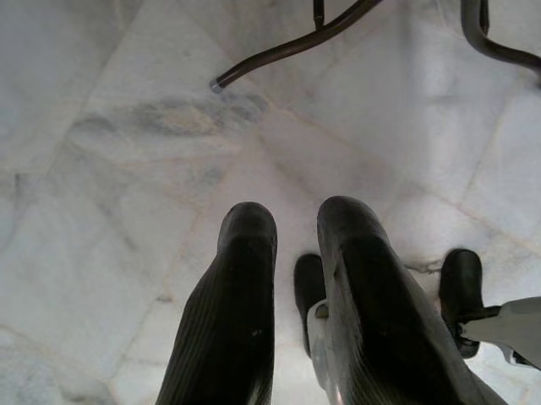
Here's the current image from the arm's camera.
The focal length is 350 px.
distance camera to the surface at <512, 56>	55 centimetres
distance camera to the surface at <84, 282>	68 centimetres
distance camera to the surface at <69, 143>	70 centimetres
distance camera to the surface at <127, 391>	66 centimetres
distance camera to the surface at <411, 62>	68 centimetres
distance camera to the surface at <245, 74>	67 centimetres
